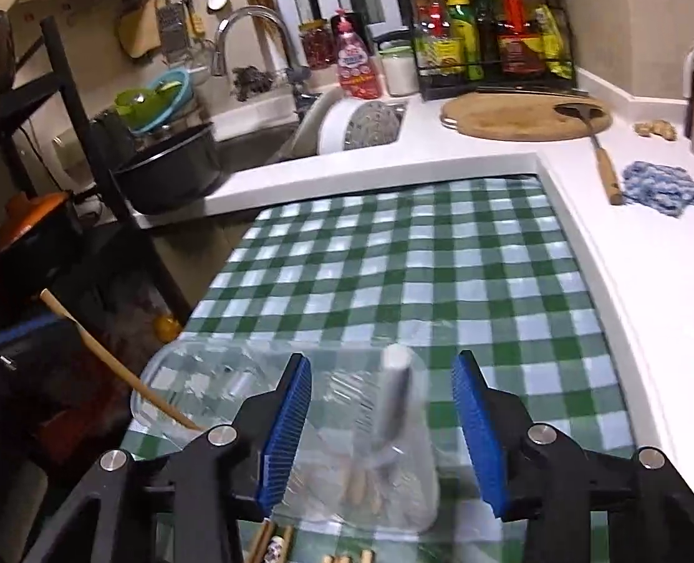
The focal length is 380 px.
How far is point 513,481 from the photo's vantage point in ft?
0.224

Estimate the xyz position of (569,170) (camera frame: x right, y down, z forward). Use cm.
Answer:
(29.7, -14.9, 43.6)

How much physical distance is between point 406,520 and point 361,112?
0.703m

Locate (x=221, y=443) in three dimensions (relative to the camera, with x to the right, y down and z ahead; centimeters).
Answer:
(-3.0, 3.7, 8.0)

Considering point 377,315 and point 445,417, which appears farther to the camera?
point 377,315

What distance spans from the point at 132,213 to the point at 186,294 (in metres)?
0.247

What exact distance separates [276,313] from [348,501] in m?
0.273

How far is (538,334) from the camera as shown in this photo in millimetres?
321

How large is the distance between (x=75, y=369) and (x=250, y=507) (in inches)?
31.63

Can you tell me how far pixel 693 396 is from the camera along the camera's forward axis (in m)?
0.170

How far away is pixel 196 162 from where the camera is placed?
644mm

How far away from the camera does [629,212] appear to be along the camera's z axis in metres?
0.337

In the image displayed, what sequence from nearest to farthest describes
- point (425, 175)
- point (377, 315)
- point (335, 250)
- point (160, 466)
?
point (160, 466) → point (377, 315) → point (335, 250) → point (425, 175)

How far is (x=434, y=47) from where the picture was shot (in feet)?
2.542

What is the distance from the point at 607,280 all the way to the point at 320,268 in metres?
0.339

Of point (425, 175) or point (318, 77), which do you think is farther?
point (318, 77)

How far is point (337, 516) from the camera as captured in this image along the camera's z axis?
0.229 metres

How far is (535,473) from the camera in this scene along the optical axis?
0.069m

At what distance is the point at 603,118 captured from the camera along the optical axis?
1.707ft

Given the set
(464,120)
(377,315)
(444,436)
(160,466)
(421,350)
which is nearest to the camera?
(160,466)

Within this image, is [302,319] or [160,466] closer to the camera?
[160,466]

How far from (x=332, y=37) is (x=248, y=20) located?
0.275 meters

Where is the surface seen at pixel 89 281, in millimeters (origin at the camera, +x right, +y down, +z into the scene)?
(-524, 3, 649)
